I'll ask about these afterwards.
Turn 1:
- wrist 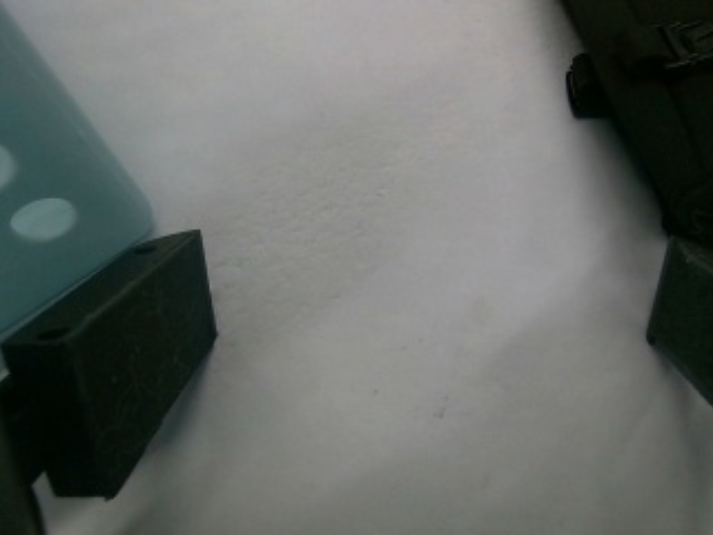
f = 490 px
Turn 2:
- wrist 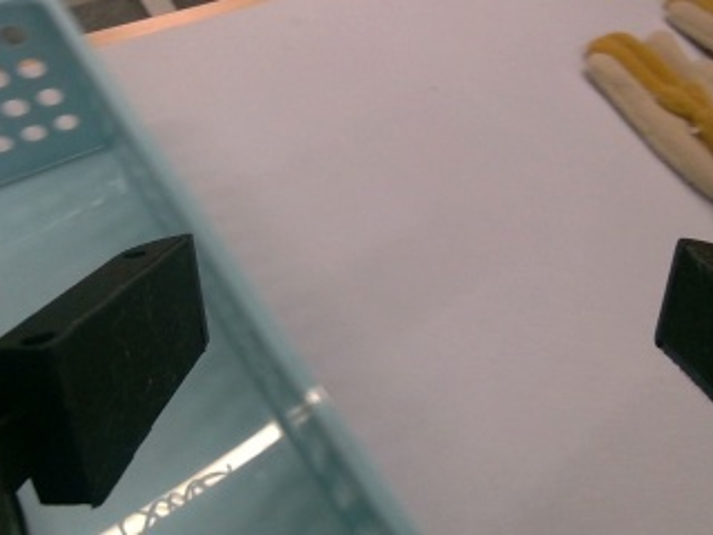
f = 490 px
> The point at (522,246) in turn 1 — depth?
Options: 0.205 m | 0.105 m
0.105 m
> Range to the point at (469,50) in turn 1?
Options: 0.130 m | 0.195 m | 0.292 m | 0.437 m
0.130 m
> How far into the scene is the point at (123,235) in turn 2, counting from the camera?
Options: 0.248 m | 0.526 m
0.248 m
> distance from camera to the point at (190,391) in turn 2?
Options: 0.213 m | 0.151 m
0.213 m
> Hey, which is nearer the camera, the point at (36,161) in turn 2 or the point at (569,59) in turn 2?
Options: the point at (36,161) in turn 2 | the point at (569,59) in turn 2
the point at (36,161) in turn 2
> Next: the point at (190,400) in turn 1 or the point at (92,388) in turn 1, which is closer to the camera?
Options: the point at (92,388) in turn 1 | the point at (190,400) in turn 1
the point at (92,388) in turn 1
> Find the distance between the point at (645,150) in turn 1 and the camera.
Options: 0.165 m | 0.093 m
0.093 m
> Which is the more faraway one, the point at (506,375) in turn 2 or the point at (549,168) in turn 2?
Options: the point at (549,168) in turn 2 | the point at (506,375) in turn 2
the point at (549,168) in turn 2
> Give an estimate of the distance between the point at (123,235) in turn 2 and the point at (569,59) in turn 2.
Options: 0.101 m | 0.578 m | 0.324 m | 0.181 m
0.324 m
